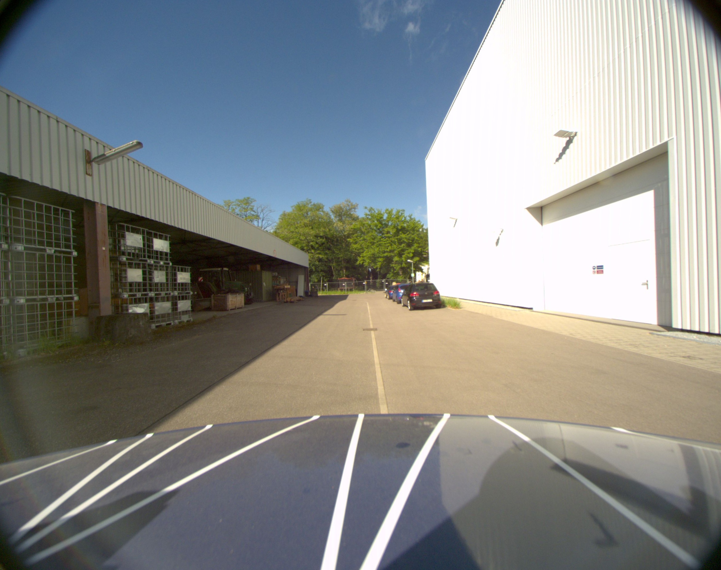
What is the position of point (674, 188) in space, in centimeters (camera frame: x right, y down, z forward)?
(686, -217, 556)

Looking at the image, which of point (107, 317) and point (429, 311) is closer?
point (107, 317)

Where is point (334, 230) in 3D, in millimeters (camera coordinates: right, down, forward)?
(-5445, -11278, 50073)

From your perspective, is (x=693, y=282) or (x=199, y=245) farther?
(x=199, y=245)

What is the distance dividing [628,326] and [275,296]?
80.3ft

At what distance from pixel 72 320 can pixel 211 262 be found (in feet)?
79.7

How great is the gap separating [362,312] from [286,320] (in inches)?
202

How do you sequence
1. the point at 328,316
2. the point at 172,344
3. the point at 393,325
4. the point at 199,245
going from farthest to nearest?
the point at 199,245
the point at 328,316
the point at 393,325
the point at 172,344

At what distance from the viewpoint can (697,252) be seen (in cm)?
524

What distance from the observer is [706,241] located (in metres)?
5.10

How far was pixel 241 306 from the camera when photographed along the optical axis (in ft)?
54.3

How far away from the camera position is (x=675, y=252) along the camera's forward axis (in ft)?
18.4

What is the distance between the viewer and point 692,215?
529 cm

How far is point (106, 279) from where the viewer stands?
7282mm

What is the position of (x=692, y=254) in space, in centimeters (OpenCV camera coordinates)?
(694, -70, 531)

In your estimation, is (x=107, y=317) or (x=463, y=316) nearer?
(x=107, y=317)

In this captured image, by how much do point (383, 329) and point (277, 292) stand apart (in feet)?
55.9

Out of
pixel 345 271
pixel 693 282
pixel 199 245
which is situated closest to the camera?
pixel 693 282

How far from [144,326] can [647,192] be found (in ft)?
46.7

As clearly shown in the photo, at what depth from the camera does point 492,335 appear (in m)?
7.28

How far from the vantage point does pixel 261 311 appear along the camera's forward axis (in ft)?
52.3

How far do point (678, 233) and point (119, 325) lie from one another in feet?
44.6

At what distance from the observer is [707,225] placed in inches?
200
